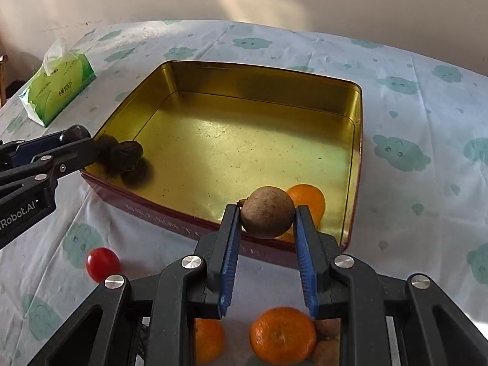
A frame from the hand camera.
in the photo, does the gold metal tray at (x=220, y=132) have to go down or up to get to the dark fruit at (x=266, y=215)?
down
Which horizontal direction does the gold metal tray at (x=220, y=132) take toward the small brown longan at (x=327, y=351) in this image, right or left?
right
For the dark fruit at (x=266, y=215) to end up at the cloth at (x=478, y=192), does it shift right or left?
right
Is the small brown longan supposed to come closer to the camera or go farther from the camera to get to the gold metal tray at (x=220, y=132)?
farther
